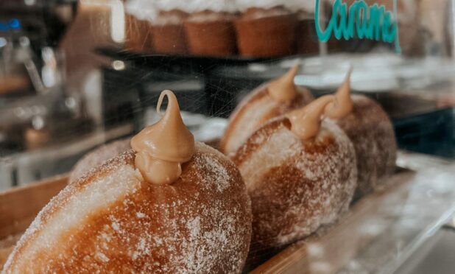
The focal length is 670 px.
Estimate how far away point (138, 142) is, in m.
0.321
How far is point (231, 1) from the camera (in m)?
0.394
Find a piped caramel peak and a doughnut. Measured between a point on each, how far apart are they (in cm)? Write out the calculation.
Piped caramel peak: pixel (163, 144), depth: about 31.6 cm
Doughnut: pixel (296, 175), depth: about 41.2 cm
Difference across the image: about 7.5 cm
Depth difference = 41.2 - 31.6 = 9.6 cm
Total distance = sqrt(difference across the image^2 + depth difference^2) = sqrt(7.5^2 + 9.6^2) = 12.2 cm
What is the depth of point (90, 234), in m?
0.308
